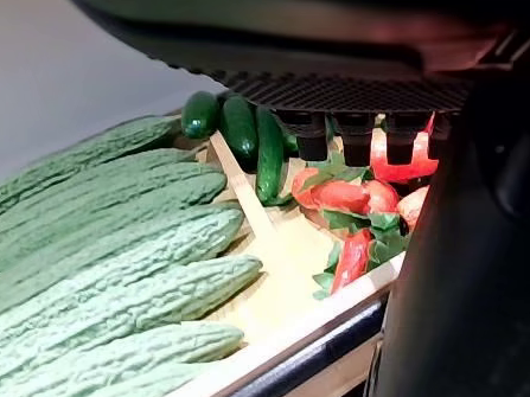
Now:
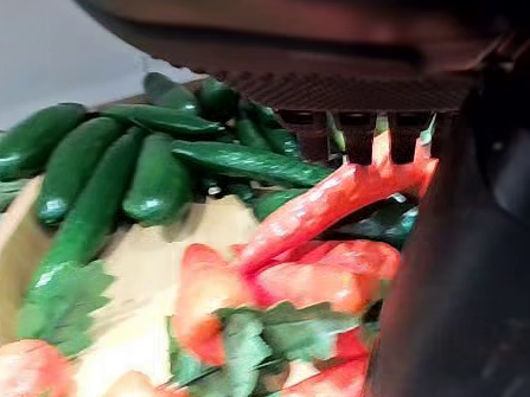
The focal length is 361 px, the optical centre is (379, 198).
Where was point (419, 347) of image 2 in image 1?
on the gripper
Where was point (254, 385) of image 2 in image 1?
hidden
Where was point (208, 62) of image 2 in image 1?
on the gripper
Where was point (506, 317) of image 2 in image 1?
on the gripper
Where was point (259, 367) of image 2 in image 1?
hidden
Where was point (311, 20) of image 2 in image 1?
on the gripper
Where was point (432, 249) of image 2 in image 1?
on the gripper
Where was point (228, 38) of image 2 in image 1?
on the gripper
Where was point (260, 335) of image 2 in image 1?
hidden
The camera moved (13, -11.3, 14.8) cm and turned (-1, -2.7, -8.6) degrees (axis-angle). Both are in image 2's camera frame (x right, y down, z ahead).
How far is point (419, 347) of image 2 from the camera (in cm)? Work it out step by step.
In image 1: it moves with the camera, so can't triangulate
Estimated depth ≈ 7.0 cm
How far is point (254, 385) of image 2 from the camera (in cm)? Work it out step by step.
In image 1: hidden, so can't triangulate
Estimated depth ≈ 14.6 cm
